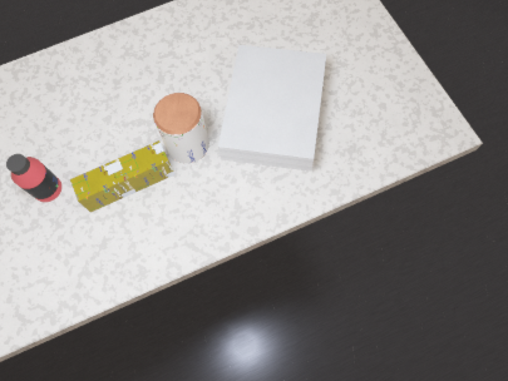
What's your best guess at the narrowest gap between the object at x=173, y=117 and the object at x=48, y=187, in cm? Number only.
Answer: 19
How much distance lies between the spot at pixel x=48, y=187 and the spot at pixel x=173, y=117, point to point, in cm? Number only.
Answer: 24
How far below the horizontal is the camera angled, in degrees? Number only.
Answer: 68
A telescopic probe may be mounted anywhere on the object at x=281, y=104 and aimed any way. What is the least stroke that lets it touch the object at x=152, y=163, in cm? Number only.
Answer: 8
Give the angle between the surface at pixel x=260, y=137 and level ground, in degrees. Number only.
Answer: 0
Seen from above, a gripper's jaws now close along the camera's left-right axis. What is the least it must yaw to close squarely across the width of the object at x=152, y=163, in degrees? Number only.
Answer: 68
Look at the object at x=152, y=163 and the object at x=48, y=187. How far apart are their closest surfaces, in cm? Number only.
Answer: 4
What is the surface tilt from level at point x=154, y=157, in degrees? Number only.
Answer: 0
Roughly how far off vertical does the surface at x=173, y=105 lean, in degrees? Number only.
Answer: 90
